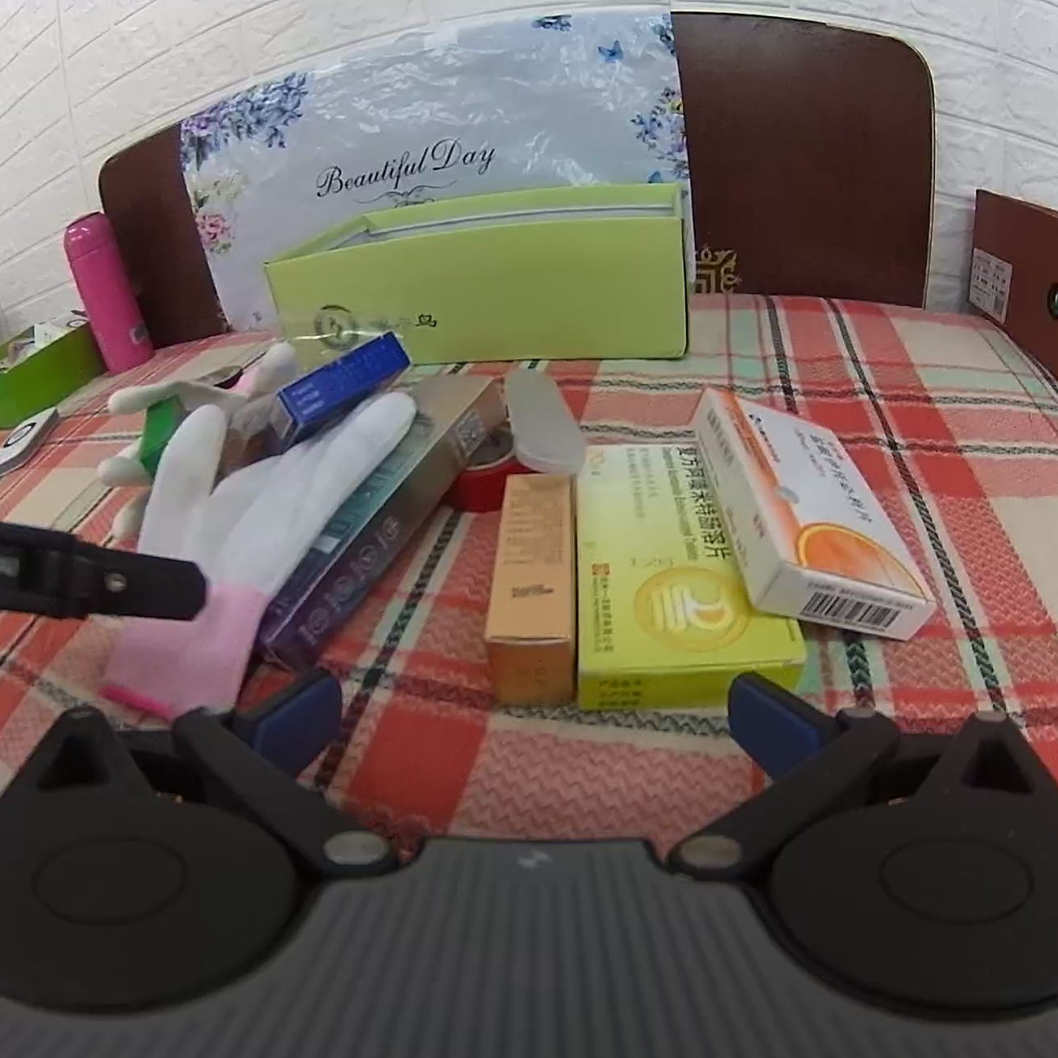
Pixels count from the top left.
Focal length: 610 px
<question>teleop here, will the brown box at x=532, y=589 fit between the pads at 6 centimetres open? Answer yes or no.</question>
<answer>Yes.</answer>
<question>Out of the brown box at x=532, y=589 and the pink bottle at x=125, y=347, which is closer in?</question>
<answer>The brown box.</answer>
